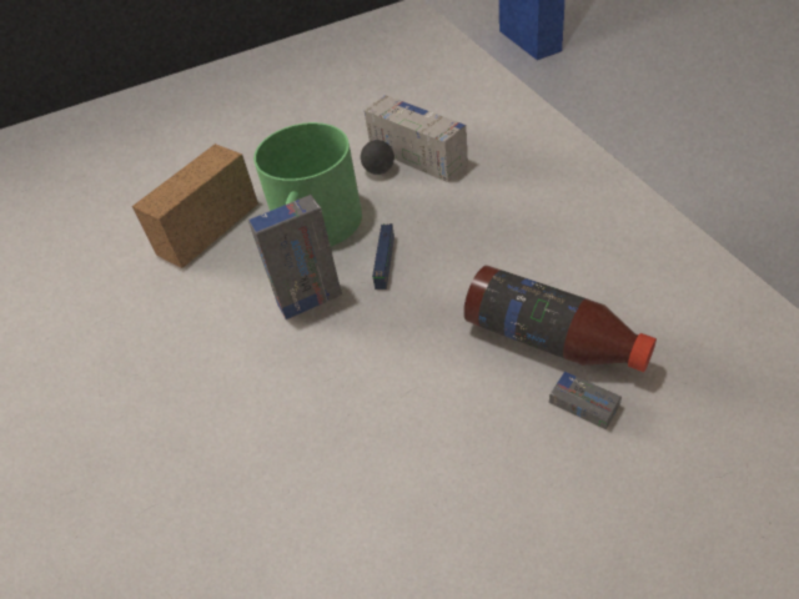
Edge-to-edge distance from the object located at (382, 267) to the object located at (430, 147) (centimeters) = 10 cm
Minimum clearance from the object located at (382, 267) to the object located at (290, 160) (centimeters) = 3 cm
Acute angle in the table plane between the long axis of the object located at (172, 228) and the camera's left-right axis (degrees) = 55°
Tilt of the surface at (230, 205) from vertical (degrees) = 0°
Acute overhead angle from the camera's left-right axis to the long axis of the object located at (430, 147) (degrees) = 41°
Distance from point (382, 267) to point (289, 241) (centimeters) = 11 cm
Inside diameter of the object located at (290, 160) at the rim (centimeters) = 9 cm
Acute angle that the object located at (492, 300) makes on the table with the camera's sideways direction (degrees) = 32°
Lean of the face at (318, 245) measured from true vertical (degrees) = 0°
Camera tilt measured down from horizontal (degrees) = 47°
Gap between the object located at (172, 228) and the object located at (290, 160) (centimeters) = 3 cm
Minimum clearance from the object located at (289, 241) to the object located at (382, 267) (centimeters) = 3 cm
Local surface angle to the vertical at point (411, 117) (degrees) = 90°
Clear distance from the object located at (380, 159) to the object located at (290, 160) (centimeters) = 3 cm
